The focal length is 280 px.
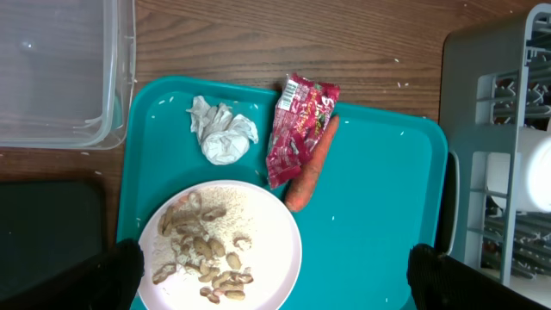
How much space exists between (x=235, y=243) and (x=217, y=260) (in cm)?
2.8

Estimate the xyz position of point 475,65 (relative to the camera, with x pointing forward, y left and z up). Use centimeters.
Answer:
(35.8, -25.9, 11.8)

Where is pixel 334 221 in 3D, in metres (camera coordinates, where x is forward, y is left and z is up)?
(0.371, -0.078, -0.088)

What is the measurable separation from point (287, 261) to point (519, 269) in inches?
12.45

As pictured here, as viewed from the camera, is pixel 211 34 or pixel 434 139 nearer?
pixel 211 34

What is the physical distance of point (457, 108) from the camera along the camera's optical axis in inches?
15.12

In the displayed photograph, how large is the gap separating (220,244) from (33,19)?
29.7 cm

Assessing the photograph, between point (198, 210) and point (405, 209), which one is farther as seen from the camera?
point (405, 209)

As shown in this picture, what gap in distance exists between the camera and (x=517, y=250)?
383 millimetres

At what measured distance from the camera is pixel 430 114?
405 millimetres

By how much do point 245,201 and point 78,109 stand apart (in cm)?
20.0

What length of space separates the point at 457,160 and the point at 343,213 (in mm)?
176

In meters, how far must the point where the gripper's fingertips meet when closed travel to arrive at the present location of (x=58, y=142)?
0.196

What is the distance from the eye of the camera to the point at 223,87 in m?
0.308

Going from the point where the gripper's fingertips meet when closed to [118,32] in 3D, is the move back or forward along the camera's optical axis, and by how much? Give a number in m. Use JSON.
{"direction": "forward", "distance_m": 0.115}

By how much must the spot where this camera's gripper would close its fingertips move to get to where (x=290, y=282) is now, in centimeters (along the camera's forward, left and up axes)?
(24.6, -1.9, -12.2)

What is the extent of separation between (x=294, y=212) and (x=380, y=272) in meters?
0.162

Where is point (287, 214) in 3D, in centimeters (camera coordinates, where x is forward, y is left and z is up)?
(32.9, -1.3, -6.9)

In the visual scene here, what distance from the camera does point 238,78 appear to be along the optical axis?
1.080ft

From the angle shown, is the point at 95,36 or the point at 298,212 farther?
the point at 298,212

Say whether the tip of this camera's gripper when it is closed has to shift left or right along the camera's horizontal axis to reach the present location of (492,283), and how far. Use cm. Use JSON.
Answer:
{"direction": "right", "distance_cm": 5.3}

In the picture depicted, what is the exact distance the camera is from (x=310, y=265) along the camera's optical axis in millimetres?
366

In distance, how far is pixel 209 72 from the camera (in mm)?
320

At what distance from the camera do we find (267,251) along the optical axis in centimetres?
33.9

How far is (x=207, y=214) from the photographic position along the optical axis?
1.040 ft
